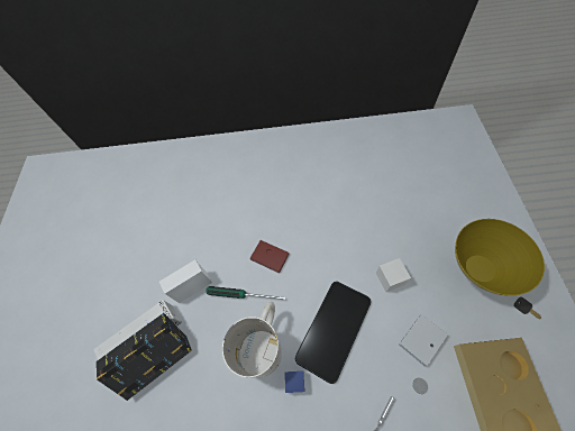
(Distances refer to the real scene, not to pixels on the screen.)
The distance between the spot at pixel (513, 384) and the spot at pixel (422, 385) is 13 cm.
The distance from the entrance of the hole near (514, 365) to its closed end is 2 cm.
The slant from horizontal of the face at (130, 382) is 60°.
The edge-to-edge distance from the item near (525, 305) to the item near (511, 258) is 4 cm.
